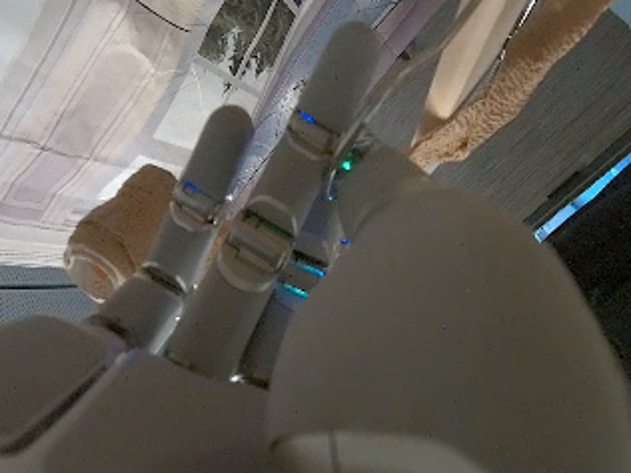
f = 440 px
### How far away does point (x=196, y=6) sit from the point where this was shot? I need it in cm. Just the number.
54.1

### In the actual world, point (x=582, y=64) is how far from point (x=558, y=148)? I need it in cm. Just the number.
27.3

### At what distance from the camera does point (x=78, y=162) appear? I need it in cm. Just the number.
57.7

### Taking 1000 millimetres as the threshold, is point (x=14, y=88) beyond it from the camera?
No

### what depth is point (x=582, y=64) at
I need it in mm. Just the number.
1719

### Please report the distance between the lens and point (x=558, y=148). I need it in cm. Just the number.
173.4

